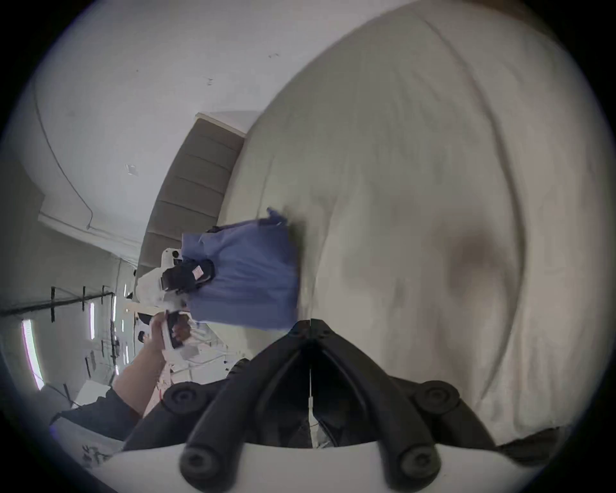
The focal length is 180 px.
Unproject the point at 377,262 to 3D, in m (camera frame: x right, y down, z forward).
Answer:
(0.072, 0.016, 0.178)

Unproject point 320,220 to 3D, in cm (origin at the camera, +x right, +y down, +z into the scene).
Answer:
(1.8, -3.8, 25.8)

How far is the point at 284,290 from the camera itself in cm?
25.6

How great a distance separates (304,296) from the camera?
248mm

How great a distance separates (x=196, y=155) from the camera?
0.820 metres

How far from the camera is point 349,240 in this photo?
0.695 feet

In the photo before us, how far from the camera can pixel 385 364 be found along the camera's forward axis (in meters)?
0.142

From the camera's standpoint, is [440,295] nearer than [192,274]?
Yes

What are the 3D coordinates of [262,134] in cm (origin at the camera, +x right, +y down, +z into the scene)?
(-19.0, -46.8, 65.7)

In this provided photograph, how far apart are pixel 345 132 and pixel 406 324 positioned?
0.288 m

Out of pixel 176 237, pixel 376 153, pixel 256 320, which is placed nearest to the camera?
pixel 376 153

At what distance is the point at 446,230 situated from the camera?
131 millimetres

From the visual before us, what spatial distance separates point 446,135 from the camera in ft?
0.443

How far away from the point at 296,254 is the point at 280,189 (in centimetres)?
17.6

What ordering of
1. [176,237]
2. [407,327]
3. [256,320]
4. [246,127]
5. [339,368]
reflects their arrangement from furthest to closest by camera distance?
[246,127]
[176,237]
[256,320]
[407,327]
[339,368]

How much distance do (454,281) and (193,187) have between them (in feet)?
3.434

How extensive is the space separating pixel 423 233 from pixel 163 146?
182.2 centimetres

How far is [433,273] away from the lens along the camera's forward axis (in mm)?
133

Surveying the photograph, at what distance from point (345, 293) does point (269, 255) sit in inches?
4.46

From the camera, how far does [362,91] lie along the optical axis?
24.9 cm

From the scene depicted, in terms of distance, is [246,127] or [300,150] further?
[246,127]

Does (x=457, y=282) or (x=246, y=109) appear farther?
(x=246, y=109)

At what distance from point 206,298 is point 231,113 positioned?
117.2 centimetres
